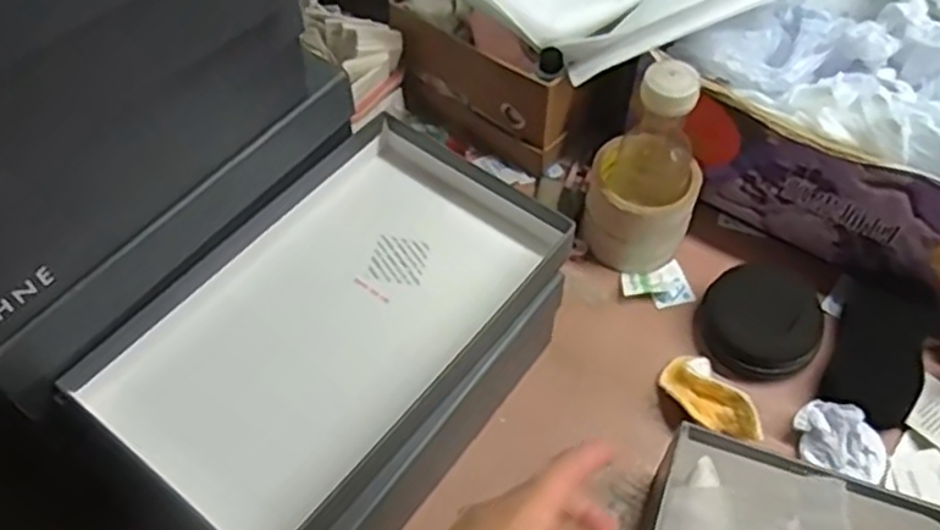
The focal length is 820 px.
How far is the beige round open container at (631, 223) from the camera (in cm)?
69.1
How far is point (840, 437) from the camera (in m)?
0.577
